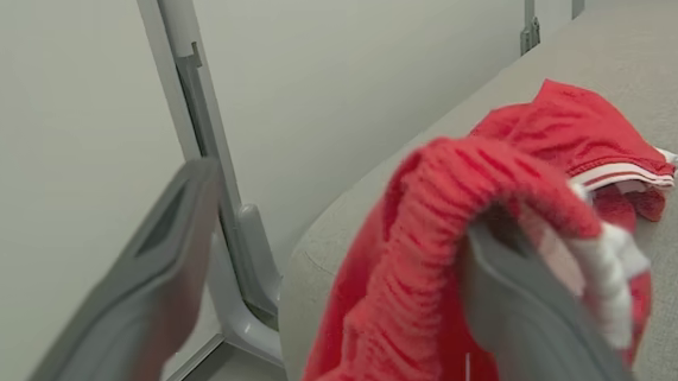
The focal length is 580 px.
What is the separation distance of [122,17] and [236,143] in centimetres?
24.2

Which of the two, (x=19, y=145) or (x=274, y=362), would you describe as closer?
(x=19, y=145)

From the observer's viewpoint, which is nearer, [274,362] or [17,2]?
[17,2]

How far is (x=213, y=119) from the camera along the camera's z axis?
779 mm

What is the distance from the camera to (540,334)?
0.070 meters

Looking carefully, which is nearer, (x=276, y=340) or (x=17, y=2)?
(x=17, y=2)

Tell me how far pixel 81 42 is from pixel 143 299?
626 millimetres

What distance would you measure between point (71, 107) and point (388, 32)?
1.914 feet

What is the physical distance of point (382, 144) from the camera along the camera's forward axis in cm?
110.2

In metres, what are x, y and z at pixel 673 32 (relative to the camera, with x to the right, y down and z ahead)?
(0.517, -0.244, 0.863)

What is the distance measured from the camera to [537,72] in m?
0.839

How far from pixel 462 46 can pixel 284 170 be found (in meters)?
0.558

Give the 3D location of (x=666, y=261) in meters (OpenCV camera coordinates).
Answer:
(0.253, 0.055, 0.449)

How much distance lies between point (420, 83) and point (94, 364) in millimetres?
1123

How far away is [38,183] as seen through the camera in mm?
628

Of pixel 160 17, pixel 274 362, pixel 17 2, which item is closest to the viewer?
pixel 17 2

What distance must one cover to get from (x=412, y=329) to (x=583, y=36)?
3.187 feet

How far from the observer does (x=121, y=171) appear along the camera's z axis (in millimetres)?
704

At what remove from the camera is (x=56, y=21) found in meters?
0.595

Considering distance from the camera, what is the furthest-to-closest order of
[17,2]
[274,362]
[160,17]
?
[274,362] > [160,17] > [17,2]

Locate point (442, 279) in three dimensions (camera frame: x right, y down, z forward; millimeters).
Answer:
(16, 14, 91)

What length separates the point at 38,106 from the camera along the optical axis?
60.6 centimetres

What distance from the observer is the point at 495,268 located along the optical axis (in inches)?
3.11
